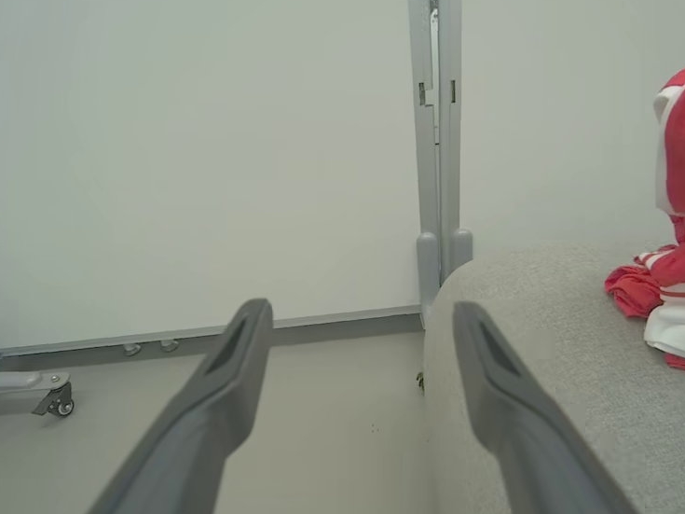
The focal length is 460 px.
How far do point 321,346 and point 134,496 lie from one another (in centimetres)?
93.0

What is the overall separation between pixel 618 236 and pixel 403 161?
437mm

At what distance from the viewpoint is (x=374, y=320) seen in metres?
1.035

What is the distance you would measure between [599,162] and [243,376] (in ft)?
2.886

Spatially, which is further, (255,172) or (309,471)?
(255,172)

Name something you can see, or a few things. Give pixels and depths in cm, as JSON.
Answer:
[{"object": "seat", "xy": [682, 464], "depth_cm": 24.3}]

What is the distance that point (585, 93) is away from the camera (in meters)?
0.759

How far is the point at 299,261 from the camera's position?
0.898m

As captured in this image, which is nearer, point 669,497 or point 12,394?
point 669,497

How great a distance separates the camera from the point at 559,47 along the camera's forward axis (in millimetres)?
731

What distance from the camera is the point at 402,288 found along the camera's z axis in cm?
92.2

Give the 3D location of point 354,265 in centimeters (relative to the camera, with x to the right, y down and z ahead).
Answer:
(2.4, 1.8, 90.1)

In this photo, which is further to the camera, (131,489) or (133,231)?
(133,231)

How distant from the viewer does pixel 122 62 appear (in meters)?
0.749

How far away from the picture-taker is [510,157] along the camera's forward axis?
2.641 feet

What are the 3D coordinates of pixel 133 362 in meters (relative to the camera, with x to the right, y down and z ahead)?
(-0.471, 0.239, 1.021)

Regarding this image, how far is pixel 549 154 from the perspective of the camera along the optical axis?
31.57 inches

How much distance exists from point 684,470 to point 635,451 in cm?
2.5
